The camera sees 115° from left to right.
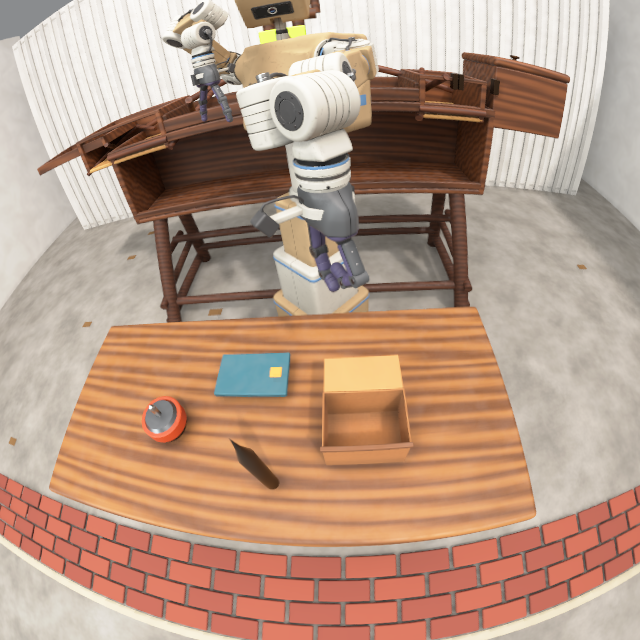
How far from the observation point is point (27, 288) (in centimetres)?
283.7

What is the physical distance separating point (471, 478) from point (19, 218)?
5.331m

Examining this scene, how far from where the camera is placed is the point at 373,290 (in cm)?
186.0

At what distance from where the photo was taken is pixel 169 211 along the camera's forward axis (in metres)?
1.638

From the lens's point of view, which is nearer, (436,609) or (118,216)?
(436,609)

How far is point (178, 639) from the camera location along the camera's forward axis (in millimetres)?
800

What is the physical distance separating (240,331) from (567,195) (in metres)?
4.344

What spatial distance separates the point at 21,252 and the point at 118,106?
8.027ft

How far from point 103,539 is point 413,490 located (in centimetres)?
161.3

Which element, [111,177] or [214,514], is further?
[111,177]

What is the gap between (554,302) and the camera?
1888mm

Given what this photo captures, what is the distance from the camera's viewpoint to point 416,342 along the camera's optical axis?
0.793 meters

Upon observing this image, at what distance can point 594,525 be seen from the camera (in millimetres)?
912

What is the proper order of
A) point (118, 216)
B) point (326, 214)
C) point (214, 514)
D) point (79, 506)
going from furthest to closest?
point (118, 216) > point (79, 506) > point (214, 514) > point (326, 214)

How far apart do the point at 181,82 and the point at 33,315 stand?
284.7 centimetres

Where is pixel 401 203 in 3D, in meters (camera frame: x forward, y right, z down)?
(2.921, 0.798, -1.140)

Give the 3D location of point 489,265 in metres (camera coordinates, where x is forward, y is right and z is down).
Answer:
(2.204, 1.306, -0.420)

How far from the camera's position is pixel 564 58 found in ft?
5.996

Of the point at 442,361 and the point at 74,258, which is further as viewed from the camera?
the point at 74,258

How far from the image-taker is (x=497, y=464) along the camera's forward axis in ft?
1.817

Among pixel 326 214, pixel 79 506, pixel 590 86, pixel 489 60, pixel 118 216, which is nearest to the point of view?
pixel 326 214

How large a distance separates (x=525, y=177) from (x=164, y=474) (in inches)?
166.07

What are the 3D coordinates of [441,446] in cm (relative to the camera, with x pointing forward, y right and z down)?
(60.4, 25.5, 26.6)
